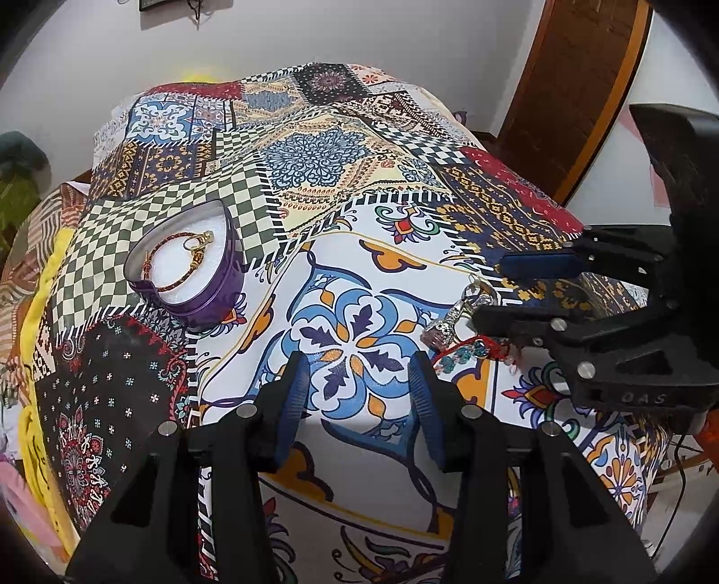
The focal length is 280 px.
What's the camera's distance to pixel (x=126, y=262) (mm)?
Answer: about 155 millimetres
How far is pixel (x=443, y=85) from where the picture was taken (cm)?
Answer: about 132.4 centimetres
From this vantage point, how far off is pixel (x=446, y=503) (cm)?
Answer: about 7.4 centimetres
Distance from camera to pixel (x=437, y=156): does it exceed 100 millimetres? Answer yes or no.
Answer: yes
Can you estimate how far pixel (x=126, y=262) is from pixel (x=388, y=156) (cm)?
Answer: about 25.3 centimetres
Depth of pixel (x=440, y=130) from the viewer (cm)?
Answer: about 46.8 centimetres
